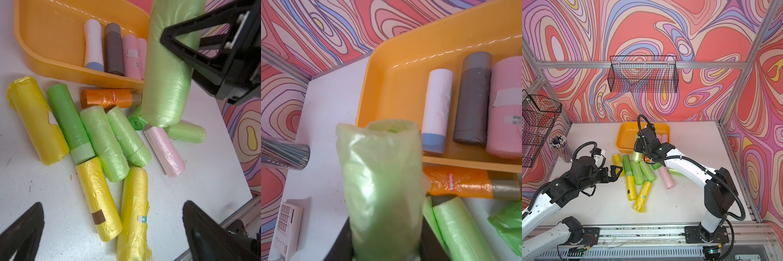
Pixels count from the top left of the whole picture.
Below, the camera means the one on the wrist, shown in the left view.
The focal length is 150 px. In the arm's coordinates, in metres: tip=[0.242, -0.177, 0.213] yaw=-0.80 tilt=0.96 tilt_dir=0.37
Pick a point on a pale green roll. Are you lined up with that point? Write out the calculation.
Pale green roll: pixel (166, 75)
Spot straight below the gripper: (57, 199)
Offset right in the picture ≈ 0.069 m
Offset up in the picture ≈ 0.127 m
Picture right, in the arm's axes = (cos(yaw), sin(yaw)) = (cos(-0.80), sin(-0.80)) = (0.697, -0.717)
Picture up, in the arm's axes = (-sin(yaw), cos(yaw)) = (0.717, 0.697)
Move = offset right × picture right + offset up × picture up = 0.069 × (0.697, -0.717) + 0.127 × (0.717, 0.697) = (0.139, 0.039) m
Target = tip + move = (0.242, -0.177) + (0.139, 0.039) = (0.381, -0.138) m
Distance to move = √(0.139² + 0.039²) = 0.144 m
Lined up (within 0.02 m)? 0.144 ≥ 0.02, so no
